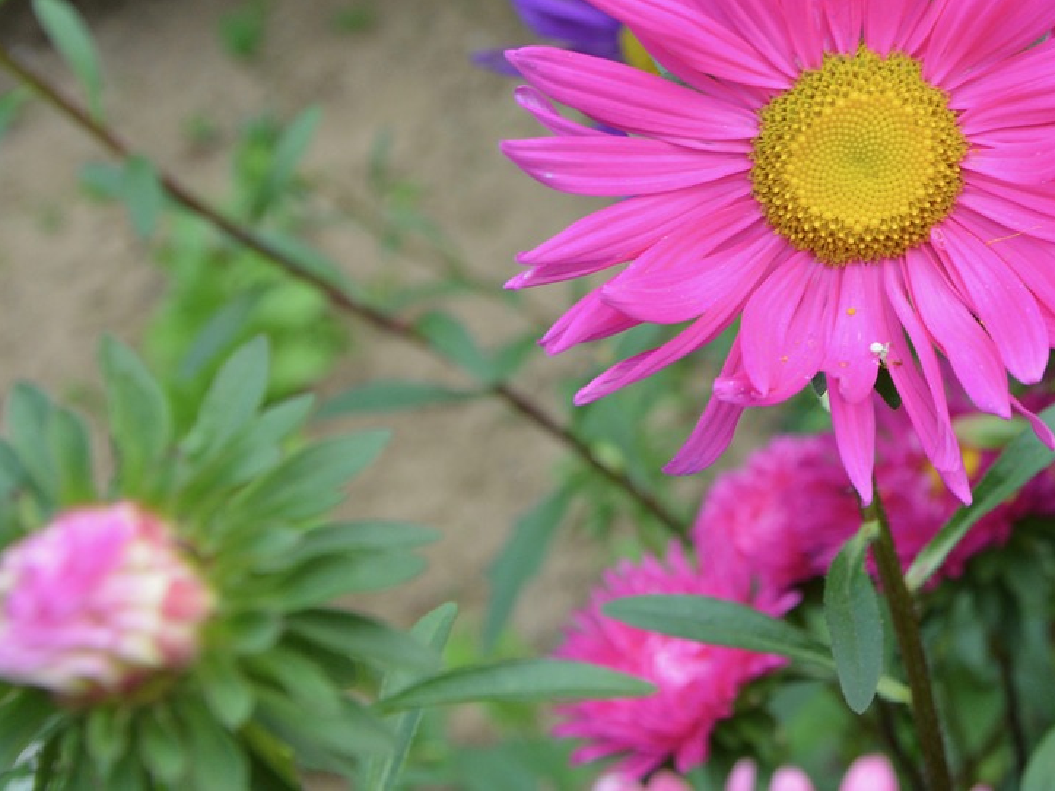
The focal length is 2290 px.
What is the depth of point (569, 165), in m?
0.252
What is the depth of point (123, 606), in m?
0.221
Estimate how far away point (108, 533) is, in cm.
22.3
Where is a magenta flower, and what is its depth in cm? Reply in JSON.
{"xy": [857, 129], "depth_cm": 26.7}
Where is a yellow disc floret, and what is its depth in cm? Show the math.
Pixel: (857, 158)
Edges: (775, 229), (941, 89)
Apparent span = sqrt((941 - 775)^2 + (229 - 89)^2) = 217 px
Real span: about 2.5 cm
Depth = focal length * real span / apparent span = 2290 * 2.5 / 217 = 26.4 cm
